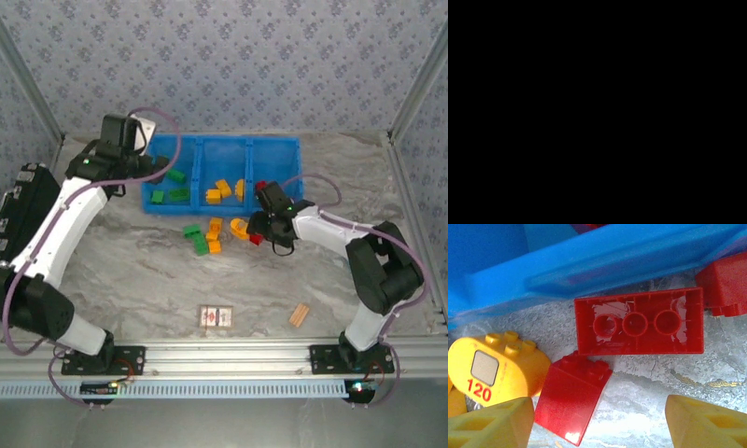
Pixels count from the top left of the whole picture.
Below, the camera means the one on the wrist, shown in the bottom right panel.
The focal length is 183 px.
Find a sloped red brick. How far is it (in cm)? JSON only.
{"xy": [570, 397], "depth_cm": 9.8}
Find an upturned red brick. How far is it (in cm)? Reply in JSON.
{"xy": [639, 327], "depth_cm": 9.8}
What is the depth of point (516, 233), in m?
0.116
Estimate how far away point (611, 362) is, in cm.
12.3
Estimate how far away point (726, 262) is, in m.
0.075
